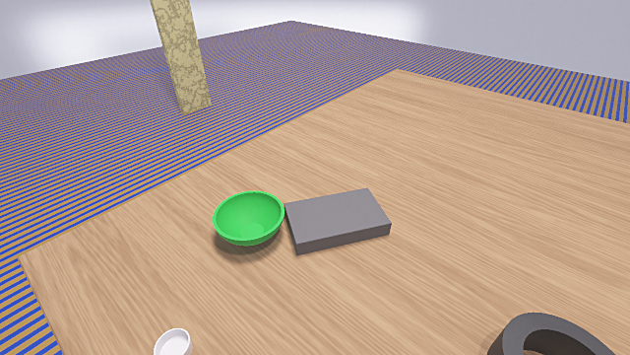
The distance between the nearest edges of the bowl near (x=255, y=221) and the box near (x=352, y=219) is 0.8 centimeters.
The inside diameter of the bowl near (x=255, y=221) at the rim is 9.7 centimeters.
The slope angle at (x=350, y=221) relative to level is 0 deg.
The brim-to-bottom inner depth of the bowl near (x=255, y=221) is 4.0 centimeters.
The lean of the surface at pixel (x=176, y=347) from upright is 90 deg.
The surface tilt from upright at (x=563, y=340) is 0 deg.
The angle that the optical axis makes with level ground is 37 deg.
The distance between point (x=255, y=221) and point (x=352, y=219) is 15.9 centimeters.
